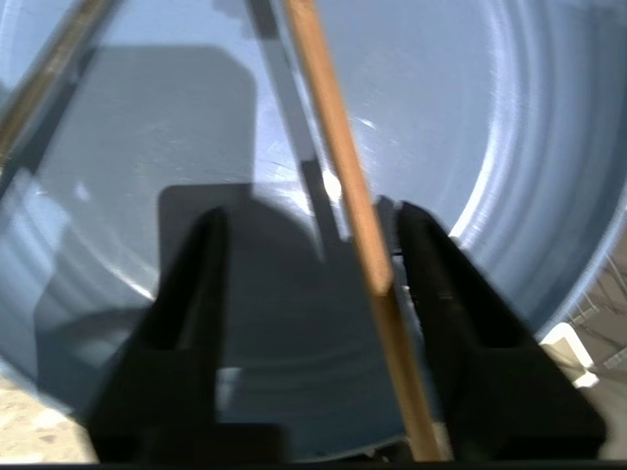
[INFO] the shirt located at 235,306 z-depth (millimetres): not in frame
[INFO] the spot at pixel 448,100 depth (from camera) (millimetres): 136
